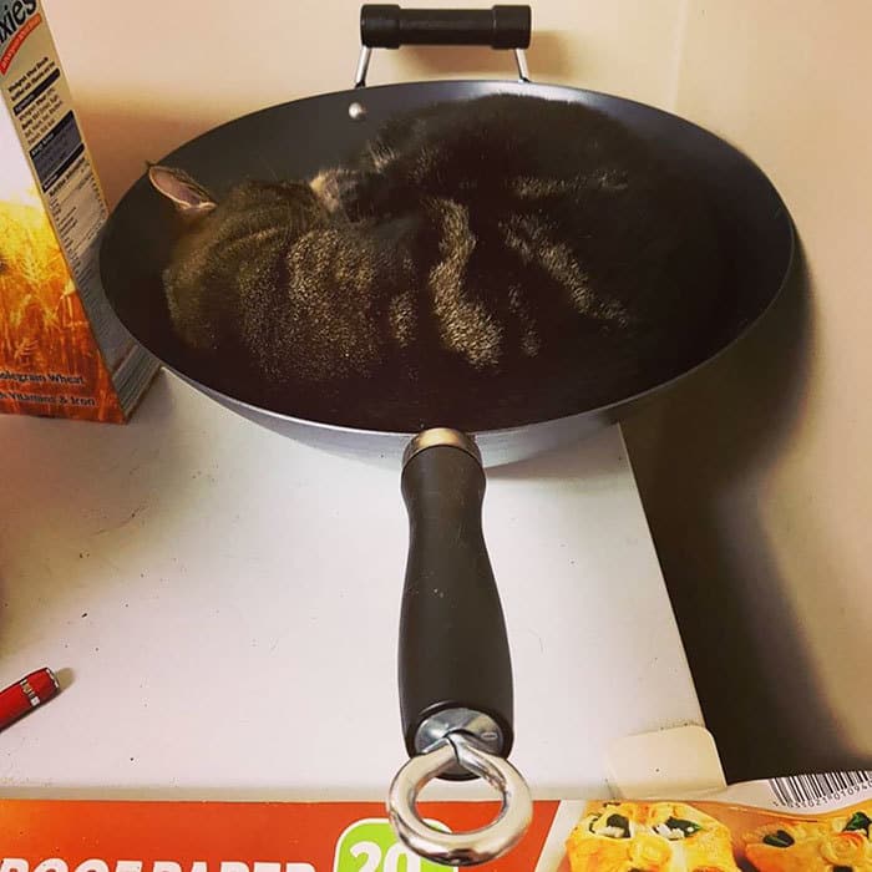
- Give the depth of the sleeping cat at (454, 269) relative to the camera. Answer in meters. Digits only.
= 0.734
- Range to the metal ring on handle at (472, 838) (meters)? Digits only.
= 0.506
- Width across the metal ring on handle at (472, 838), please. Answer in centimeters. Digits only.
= 5.1
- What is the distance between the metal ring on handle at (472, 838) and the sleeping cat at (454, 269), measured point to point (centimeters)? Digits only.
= 31.8
